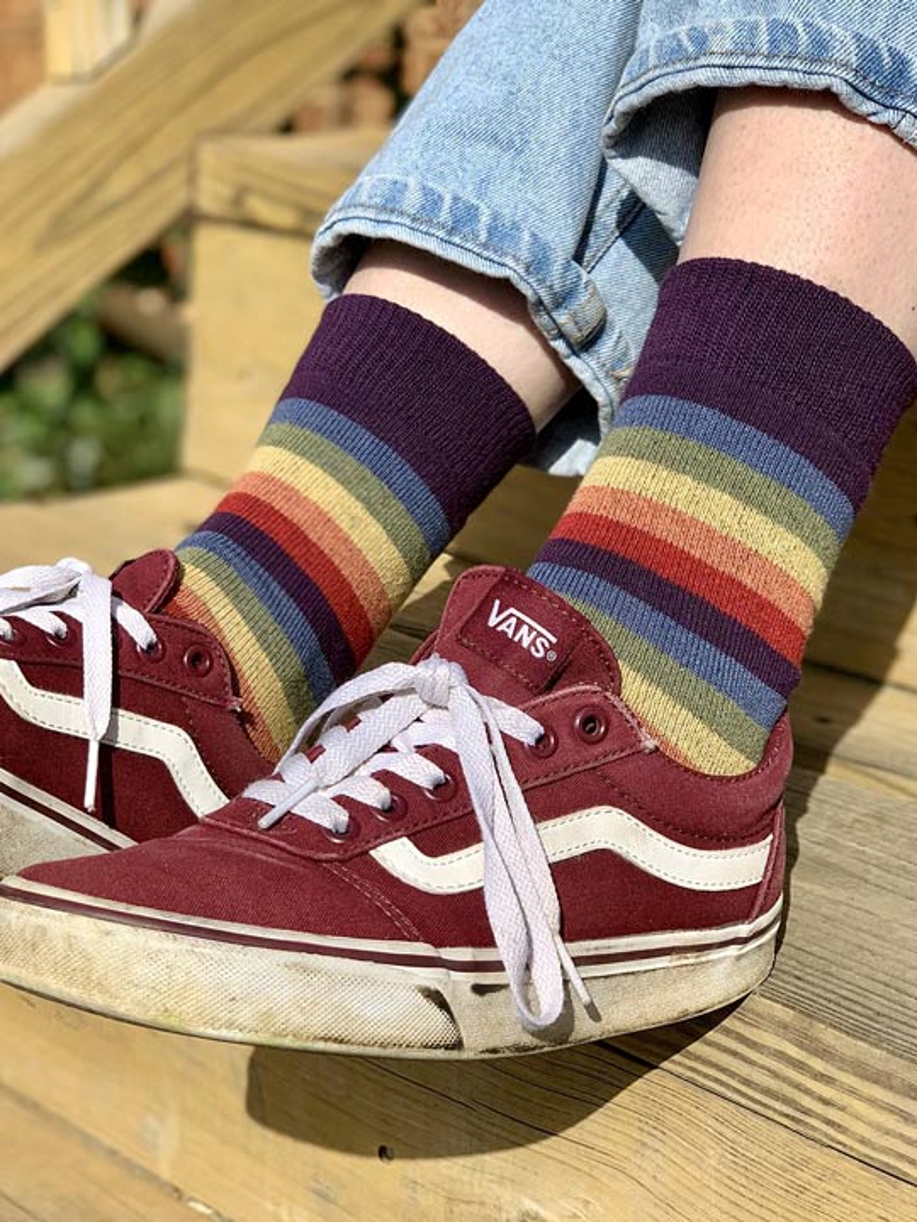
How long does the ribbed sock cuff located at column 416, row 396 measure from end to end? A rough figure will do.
95 mm
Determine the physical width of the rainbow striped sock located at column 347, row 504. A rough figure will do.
83 mm
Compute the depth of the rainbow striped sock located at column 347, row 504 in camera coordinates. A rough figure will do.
904 mm
